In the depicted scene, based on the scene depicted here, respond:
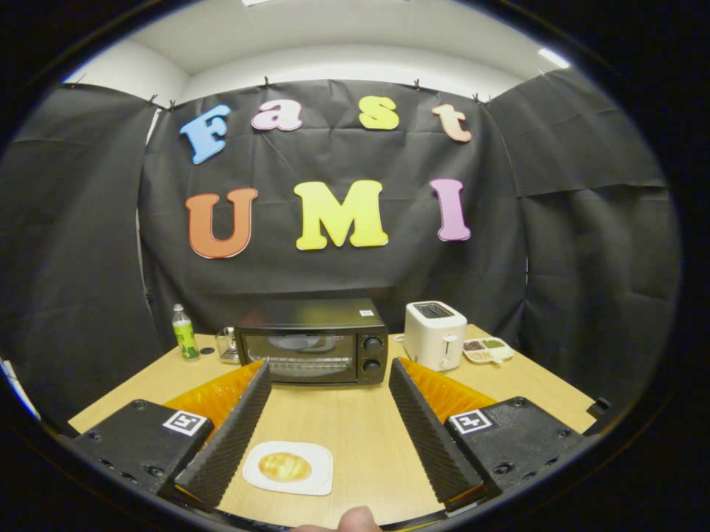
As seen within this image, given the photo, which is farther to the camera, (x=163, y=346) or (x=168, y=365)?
(x=163, y=346)

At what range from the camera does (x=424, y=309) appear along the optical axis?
660mm

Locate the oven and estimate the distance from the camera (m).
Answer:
(310, 341), 0.455 m

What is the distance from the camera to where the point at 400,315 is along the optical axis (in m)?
0.93

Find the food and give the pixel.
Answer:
[285, 466]

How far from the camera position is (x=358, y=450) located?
296 millimetres

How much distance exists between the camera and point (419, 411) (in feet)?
0.28

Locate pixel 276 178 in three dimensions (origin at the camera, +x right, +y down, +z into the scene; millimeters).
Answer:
(-316, -425, 915)

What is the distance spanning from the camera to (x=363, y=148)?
971mm

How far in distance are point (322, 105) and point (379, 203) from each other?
67.4 centimetres

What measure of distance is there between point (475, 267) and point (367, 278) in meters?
0.50

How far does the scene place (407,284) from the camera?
93.4 cm

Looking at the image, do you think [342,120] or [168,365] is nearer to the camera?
[168,365]

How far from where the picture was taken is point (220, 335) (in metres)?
0.62

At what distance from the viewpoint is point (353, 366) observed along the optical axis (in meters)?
0.50

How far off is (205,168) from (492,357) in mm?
1347

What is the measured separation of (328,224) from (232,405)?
88.5cm

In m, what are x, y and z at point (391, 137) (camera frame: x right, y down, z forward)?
(0.186, -0.689, 0.980)

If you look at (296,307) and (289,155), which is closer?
(296,307)
